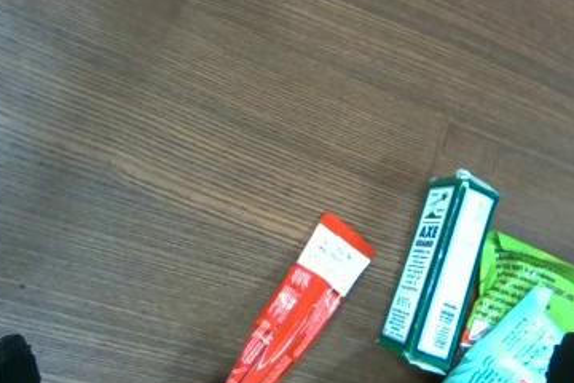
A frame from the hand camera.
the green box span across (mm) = 36
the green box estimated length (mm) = 98
